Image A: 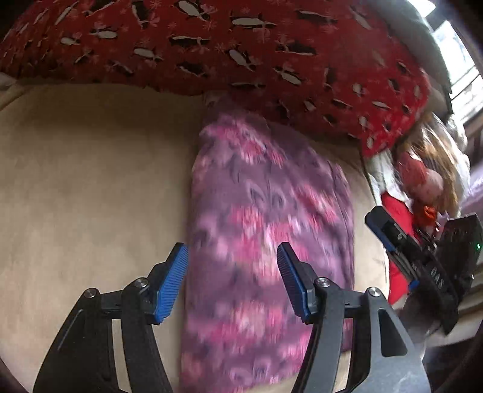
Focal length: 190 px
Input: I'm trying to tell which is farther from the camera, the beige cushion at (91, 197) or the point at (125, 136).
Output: point at (125, 136)
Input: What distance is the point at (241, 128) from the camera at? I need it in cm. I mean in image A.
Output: 19.8
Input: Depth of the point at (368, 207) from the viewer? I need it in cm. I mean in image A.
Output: 30.5
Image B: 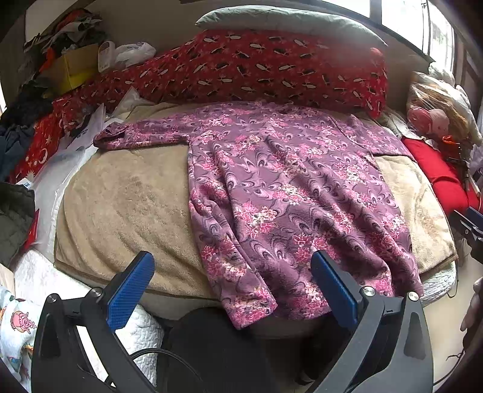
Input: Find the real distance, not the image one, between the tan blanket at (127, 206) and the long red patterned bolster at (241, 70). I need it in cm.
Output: 55.6
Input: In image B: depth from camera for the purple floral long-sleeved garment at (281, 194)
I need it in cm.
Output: 28.7
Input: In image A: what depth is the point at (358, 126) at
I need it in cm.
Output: 29.6
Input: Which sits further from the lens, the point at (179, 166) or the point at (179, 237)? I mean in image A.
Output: point at (179, 166)
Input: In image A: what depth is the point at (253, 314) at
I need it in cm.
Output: 12.2
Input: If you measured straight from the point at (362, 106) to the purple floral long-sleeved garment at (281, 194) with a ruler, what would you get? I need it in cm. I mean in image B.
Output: 63.9
